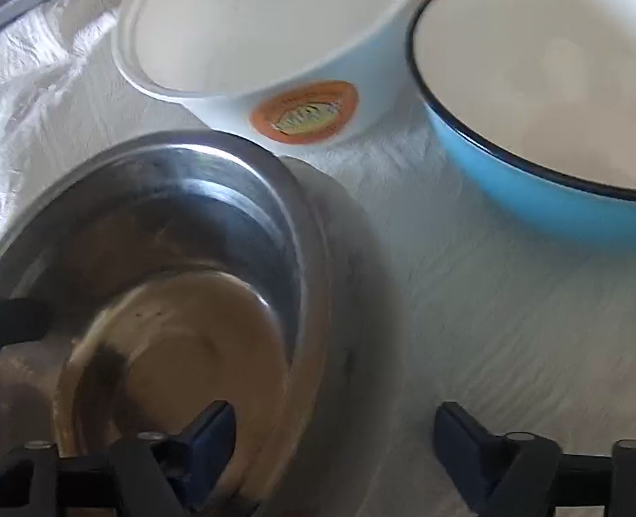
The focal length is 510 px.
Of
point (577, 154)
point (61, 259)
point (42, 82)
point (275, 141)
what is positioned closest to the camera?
point (61, 259)

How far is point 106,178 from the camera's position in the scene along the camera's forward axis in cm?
16.3

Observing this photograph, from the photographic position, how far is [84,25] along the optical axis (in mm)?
312

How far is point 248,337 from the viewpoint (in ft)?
0.51

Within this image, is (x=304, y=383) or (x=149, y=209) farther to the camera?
(x=149, y=209)

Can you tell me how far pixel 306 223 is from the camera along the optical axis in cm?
12.4

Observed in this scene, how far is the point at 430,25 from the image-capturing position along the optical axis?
166mm

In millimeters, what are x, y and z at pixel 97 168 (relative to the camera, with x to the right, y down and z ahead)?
(-75, -31, 163)

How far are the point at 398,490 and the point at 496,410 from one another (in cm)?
4.1

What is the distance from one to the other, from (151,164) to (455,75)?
4.22 inches

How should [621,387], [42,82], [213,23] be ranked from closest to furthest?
[621,387] < [213,23] < [42,82]

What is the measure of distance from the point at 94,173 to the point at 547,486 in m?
0.16

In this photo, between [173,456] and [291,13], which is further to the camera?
[291,13]

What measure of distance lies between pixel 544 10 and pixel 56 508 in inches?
8.70

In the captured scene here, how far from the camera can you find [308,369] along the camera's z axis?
0.348 ft

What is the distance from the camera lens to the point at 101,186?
0.16 metres

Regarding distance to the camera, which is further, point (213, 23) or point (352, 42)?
point (213, 23)

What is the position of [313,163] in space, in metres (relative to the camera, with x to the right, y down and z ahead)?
(-0.002, -0.045, 0.243)

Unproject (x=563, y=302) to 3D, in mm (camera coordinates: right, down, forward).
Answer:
(87, 15, 167)

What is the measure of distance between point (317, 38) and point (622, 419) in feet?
0.69

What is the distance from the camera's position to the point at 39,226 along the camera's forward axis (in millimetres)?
165

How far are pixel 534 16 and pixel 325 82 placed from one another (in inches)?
3.53

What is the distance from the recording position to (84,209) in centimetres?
16.5
